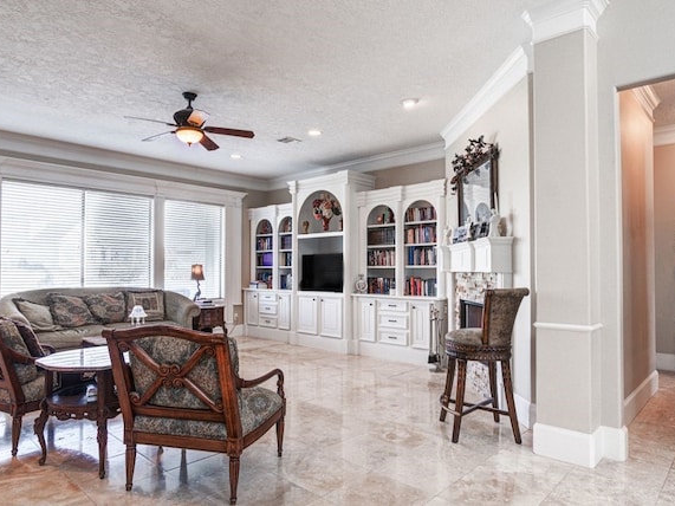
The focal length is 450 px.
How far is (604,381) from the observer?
296 centimetres

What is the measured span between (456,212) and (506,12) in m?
2.48

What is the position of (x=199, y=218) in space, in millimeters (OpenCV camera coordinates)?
(-2395, -603, 7735)

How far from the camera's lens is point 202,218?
25.5 feet

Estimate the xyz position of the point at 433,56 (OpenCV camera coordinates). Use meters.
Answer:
(0.76, -1.56, 3.60)

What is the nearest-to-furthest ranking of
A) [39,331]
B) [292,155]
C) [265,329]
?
1. [39,331]
2. [292,155]
3. [265,329]

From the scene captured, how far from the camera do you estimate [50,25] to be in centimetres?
307

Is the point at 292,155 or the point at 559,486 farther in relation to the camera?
the point at 292,155

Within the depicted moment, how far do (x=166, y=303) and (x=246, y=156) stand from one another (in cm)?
249

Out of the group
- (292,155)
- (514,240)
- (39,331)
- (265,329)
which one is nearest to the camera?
(514,240)

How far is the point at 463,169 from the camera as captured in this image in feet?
15.9

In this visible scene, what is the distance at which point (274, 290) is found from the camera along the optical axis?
781 cm

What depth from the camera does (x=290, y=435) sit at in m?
3.35

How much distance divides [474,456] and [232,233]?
6131 millimetres

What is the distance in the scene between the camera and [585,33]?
287 cm

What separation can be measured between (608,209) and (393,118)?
8.95 ft

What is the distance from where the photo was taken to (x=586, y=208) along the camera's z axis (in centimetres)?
284

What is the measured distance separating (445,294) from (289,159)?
10.3 ft

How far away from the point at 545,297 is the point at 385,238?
3.72 m

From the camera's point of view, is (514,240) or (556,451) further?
(514,240)

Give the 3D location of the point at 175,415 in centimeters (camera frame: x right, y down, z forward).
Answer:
(-87, 87, 240)

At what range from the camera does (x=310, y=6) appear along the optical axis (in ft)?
9.49

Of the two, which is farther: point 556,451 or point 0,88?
point 0,88
